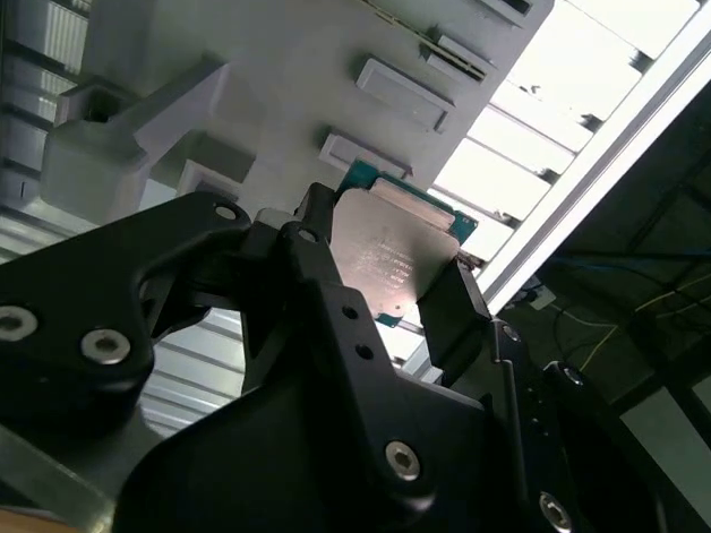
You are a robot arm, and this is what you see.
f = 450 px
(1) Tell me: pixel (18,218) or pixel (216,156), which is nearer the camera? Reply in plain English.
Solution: Going with pixel (216,156).
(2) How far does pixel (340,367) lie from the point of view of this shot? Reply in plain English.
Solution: It's about 7.2 cm away.
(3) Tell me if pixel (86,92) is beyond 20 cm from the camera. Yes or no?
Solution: Yes
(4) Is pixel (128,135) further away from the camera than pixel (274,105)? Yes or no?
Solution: No
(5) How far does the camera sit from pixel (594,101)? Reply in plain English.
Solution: It's 26.8 cm away.
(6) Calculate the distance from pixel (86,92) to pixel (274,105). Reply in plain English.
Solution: Roughly 10.2 cm in a straight line.
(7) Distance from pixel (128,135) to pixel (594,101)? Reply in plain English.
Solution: About 25.7 cm, straight-line.
